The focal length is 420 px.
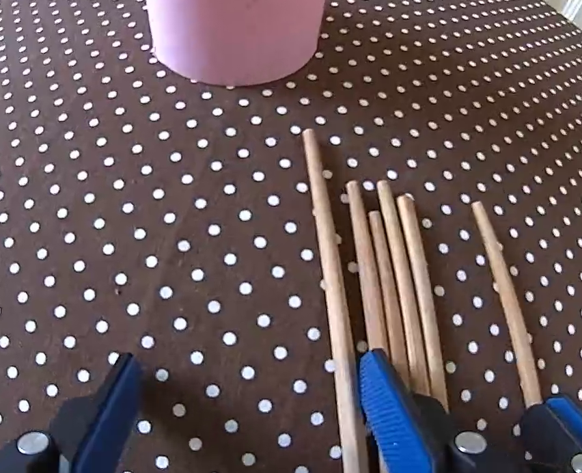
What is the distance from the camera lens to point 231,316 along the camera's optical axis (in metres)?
0.131

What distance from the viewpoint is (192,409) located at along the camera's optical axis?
11.7cm

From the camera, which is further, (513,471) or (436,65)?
(436,65)

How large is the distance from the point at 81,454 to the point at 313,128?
0.469 ft

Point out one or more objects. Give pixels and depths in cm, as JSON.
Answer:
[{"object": "longest stick", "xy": [335, 308], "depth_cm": 13.3}, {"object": "single chopstick", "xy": [509, 306], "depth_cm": 14.2}, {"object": "table", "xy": [7, 219], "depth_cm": 13.5}]

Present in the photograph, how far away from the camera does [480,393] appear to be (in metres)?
0.129

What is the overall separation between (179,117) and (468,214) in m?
0.124

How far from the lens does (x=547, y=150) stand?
0.609 feet

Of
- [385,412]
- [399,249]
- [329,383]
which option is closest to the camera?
[385,412]

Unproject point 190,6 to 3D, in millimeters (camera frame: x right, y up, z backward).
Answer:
(-36, 88, -140)

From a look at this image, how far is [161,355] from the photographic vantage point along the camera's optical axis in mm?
123

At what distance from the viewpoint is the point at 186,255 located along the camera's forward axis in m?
0.138

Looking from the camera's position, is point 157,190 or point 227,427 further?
point 157,190

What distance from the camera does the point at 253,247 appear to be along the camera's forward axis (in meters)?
0.143

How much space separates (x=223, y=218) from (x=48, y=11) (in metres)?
0.182

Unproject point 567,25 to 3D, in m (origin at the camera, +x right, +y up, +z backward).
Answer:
(0.234, 0.175, -0.261)

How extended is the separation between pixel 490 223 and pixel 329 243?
0.235 feet

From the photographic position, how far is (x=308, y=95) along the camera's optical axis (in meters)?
0.177
